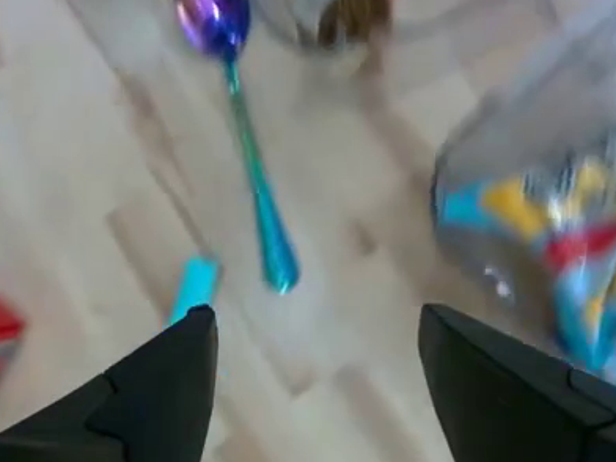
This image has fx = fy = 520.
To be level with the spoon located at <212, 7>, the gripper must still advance 21.7 centimetres.
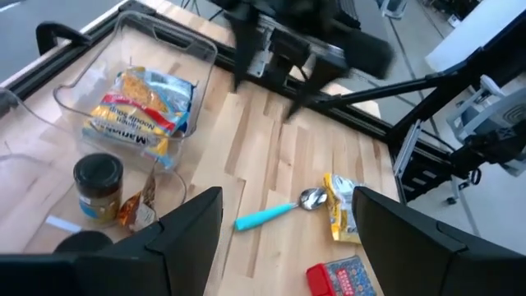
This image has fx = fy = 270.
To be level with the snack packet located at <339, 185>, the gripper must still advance 35.1 centimetres.
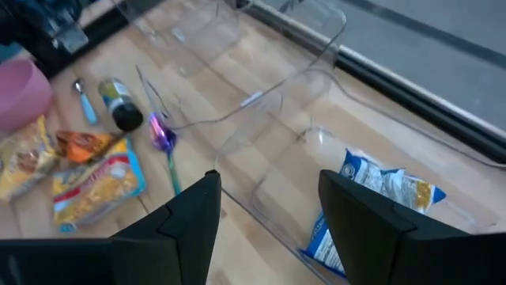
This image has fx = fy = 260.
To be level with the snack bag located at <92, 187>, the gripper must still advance 20.4 centimetres.
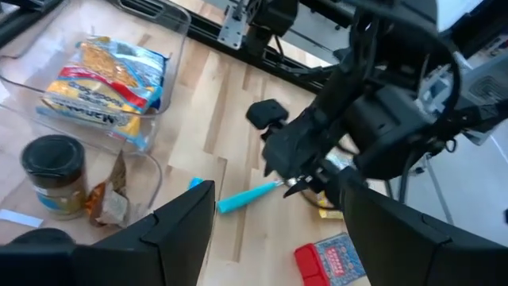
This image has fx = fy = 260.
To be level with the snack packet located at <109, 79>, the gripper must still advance 25.1 centimetres.
